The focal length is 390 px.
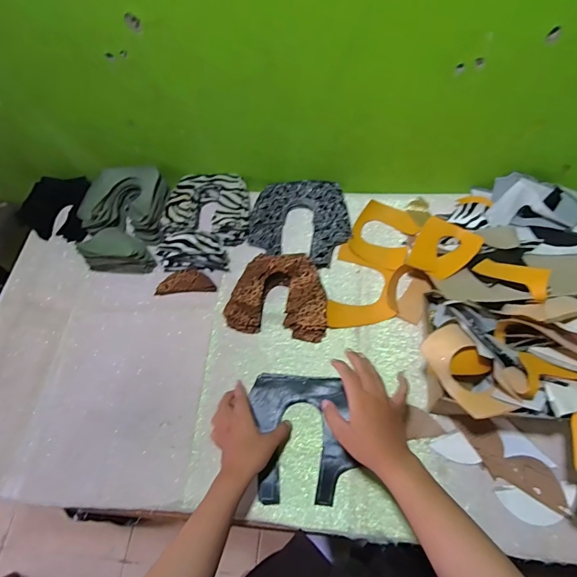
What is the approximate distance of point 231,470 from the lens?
20.07 inches

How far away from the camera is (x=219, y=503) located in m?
0.486

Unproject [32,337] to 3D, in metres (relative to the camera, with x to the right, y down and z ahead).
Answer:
(-0.464, 0.089, 0.751)

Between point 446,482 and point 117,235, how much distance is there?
2.321 ft

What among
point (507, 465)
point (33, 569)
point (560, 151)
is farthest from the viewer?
point (33, 569)

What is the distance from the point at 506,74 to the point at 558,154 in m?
0.198

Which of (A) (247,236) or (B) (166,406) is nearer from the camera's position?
(B) (166,406)

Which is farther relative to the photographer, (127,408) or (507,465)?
(127,408)

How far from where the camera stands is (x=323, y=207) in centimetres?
76.3

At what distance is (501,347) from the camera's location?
507 millimetres

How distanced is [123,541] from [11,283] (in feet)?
3.088

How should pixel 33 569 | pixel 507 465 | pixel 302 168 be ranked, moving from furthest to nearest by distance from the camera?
pixel 33 569 → pixel 302 168 → pixel 507 465

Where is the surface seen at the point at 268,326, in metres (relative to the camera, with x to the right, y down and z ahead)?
(-0.034, 0.068, 0.697)

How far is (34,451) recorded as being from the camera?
667 millimetres

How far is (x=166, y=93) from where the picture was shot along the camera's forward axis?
2.268ft

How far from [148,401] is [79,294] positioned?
0.884ft

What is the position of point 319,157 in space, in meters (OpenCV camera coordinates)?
(0.063, -0.261, 0.773)

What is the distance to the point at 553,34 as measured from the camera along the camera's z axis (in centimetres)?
48.1

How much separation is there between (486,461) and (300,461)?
10.75 inches

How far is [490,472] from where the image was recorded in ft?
1.757

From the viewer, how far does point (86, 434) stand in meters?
0.672

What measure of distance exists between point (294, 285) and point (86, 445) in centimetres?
43.2

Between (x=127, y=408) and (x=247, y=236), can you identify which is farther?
(x=247, y=236)
